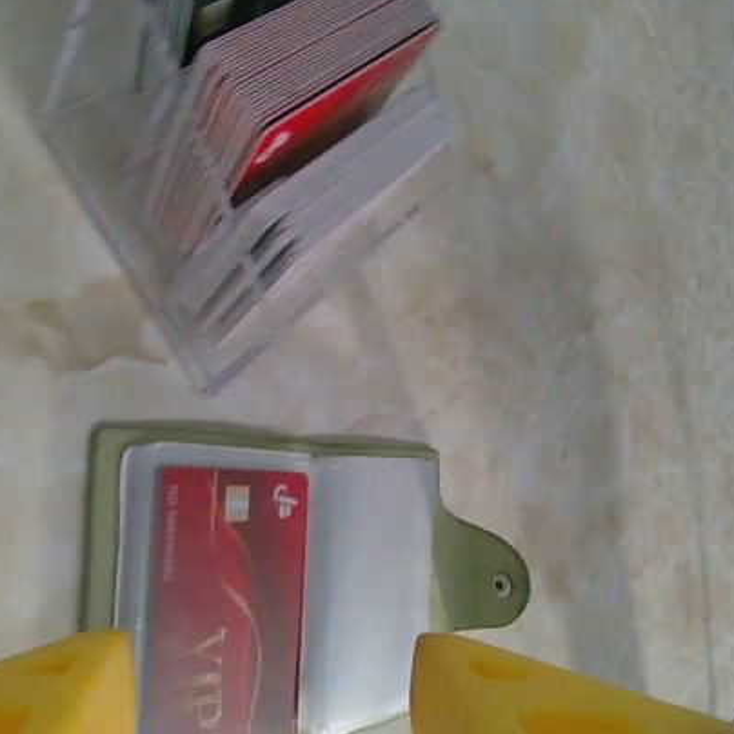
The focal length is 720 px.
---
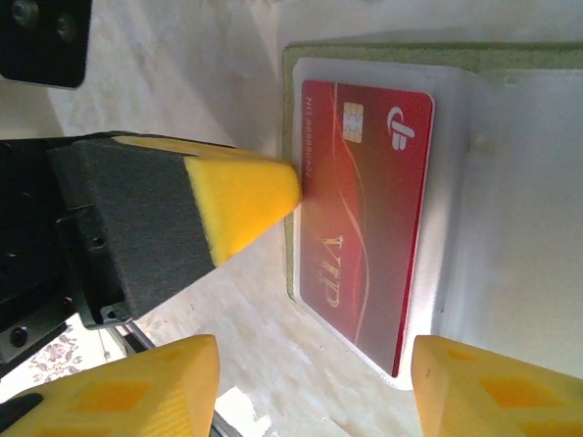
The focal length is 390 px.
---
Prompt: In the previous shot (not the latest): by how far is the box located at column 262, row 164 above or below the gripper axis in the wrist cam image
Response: Should be 1.9 inches up.

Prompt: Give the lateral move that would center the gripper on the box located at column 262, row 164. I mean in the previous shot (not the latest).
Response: It comes to 0.1 inches to the left.

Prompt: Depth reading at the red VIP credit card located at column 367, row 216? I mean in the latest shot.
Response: It's 4.4 inches away.

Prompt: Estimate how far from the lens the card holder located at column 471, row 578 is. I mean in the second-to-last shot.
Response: 11.7 inches.

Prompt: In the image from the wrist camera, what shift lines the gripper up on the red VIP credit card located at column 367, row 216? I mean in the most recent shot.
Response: Move the gripper 0.6 inches to the right and 0.8 inches up.

